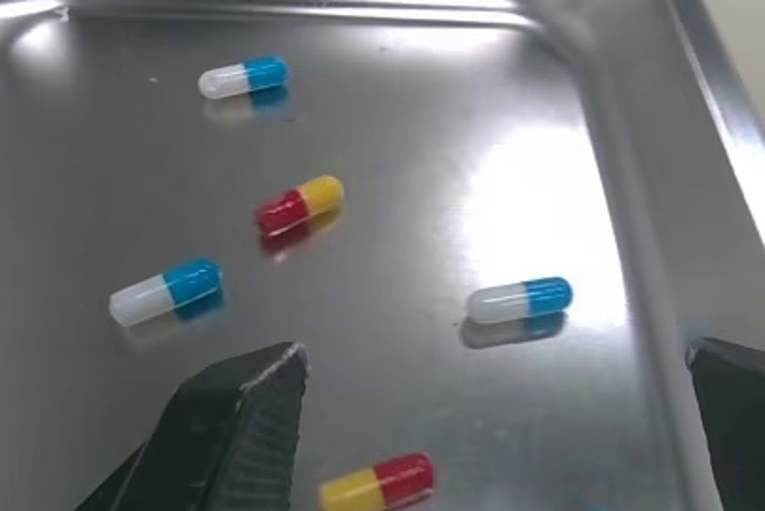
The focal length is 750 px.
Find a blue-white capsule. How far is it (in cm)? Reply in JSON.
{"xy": [549, 295], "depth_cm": 14.8}
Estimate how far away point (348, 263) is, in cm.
15.5
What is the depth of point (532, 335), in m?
0.15
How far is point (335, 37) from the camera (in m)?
0.20
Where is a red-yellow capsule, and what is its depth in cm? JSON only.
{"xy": [363, 494], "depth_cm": 12.2}
